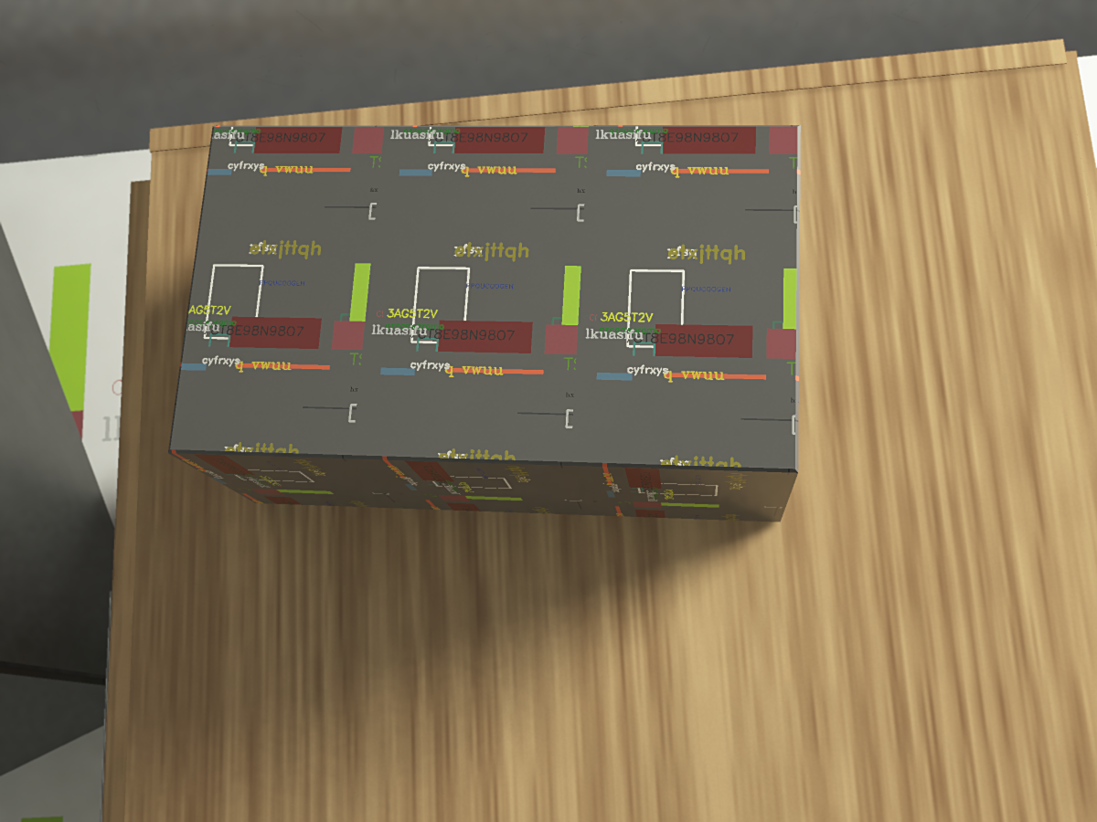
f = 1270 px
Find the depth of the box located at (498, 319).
12.6 inches
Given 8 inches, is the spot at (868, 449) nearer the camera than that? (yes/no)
no
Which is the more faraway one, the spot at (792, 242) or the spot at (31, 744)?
the spot at (31, 744)
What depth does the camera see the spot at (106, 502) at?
29.8 inches
